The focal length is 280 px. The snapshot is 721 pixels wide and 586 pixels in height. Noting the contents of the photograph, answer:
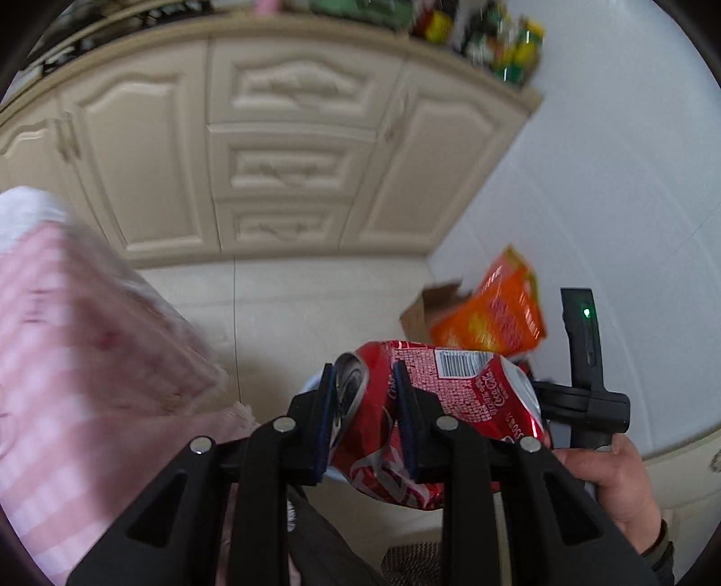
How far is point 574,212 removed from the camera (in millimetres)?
515

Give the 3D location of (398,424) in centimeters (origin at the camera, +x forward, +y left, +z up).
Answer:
(9.0, -1.2, -4.3)

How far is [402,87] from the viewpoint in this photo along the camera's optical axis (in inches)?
18.96

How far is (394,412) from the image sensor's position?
95 millimetres

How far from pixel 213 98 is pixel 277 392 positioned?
772 mm

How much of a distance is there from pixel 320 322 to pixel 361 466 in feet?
2.725

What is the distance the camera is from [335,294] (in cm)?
97.5

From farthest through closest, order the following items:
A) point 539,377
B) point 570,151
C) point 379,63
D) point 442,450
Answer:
point 539,377
point 570,151
point 379,63
point 442,450

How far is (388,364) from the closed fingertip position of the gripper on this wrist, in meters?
0.023

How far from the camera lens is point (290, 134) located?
54.0cm

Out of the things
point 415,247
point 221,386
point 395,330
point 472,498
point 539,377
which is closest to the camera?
point 472,498

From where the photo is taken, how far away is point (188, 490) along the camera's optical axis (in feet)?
0.150

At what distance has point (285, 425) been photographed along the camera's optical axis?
2.98 inches

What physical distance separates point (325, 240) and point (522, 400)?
34.32 inches

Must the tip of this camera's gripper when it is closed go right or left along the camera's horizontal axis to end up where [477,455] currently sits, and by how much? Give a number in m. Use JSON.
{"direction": "right", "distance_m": 0.031}

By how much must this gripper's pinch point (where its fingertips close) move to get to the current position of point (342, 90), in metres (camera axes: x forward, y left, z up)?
(0.338, 0.044, 0.485)

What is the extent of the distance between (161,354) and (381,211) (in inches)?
30.33

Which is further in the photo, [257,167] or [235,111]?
[257,167]

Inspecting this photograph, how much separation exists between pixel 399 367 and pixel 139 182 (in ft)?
2.533

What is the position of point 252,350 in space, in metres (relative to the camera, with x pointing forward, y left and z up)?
(0.787, 0.336, -0.148)

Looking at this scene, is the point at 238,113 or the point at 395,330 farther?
the point at 395,330

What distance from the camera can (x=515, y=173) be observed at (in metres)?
0.670

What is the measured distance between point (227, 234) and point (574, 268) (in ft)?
3.206

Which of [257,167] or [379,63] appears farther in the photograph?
[257,167]

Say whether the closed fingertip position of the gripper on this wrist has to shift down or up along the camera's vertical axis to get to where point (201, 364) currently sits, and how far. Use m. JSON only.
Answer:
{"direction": "down", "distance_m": 0.043}

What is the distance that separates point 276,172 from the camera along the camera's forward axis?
2.049 feet

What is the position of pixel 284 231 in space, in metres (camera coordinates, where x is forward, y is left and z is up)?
(0.824, 0.246, 0.218)
